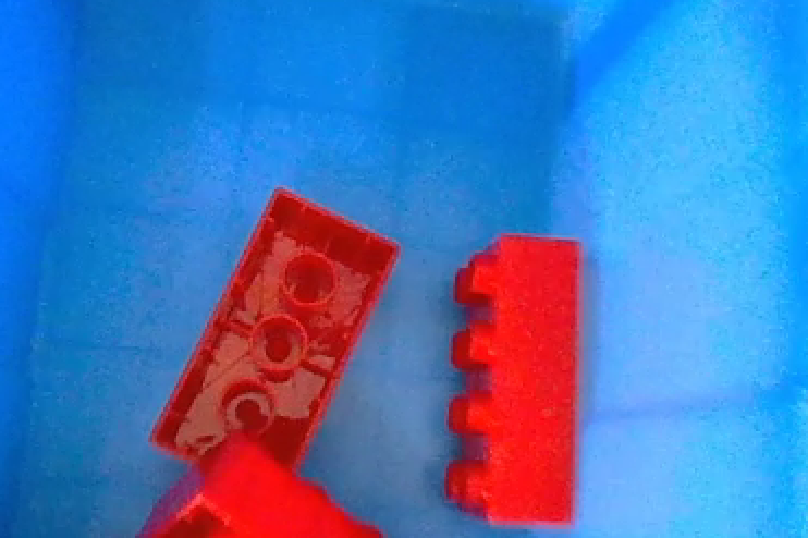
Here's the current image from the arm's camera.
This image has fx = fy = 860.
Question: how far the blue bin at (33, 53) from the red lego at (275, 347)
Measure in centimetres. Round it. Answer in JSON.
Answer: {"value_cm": 8}

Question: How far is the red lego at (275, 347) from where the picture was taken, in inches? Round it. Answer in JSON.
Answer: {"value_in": 7}

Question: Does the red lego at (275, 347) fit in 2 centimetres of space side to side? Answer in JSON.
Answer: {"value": false}

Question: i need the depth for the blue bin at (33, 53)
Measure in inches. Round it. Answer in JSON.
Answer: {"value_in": 7}

